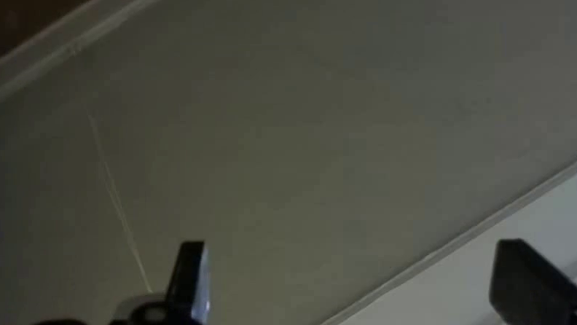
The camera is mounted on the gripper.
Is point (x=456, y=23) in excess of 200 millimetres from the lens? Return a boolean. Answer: True
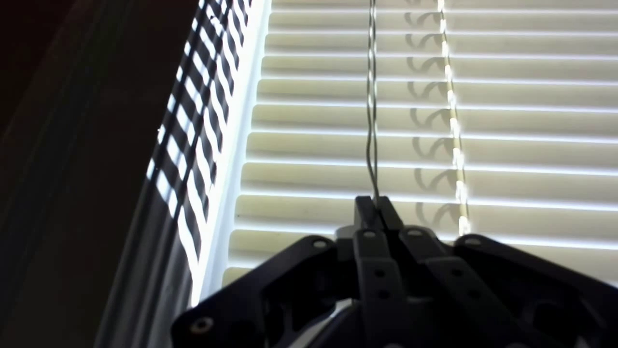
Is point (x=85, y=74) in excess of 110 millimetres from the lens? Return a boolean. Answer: True
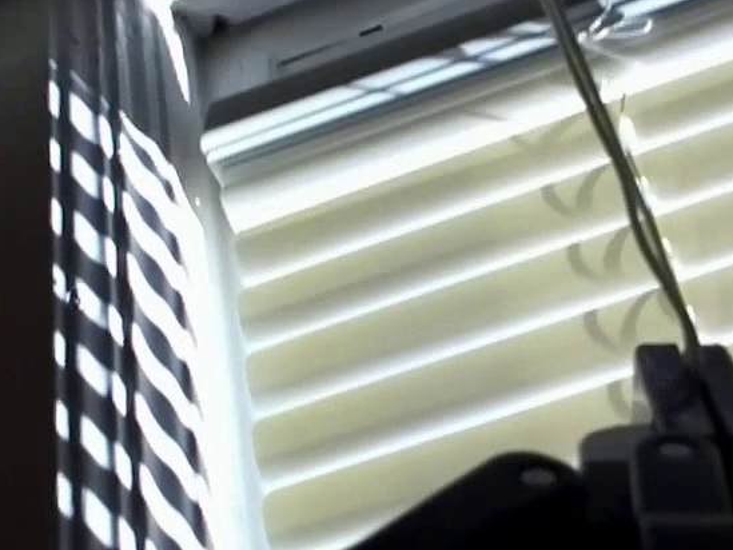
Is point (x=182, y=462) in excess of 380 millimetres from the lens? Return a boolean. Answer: False
